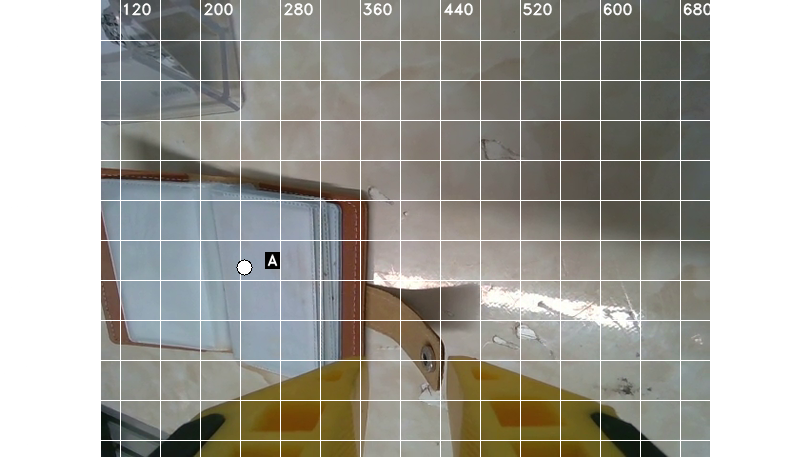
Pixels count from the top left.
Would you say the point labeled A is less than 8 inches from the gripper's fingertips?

Yes.

